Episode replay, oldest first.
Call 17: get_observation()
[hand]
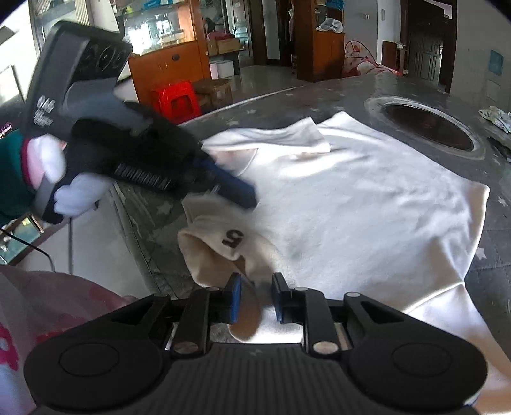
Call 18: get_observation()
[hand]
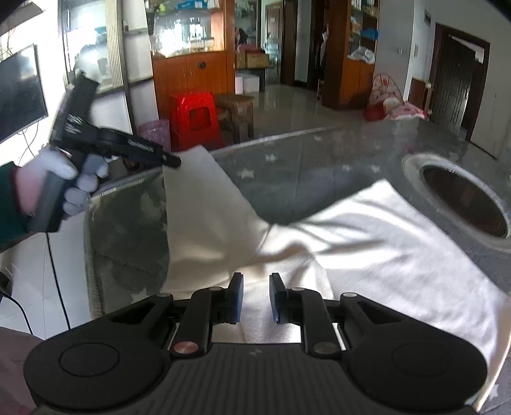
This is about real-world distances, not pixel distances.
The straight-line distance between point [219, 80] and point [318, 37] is 285 centimeters.
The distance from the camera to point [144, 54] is 129 centimeters.
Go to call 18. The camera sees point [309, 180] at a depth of 33 centimeters.
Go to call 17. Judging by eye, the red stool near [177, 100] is 159 centimeters from the camera.
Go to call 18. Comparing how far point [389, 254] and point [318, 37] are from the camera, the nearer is point [389, 254].
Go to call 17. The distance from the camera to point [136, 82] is 148 centimeters.
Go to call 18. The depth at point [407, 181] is 35 centimeters.
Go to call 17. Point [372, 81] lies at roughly 63 centimeters from the camera.
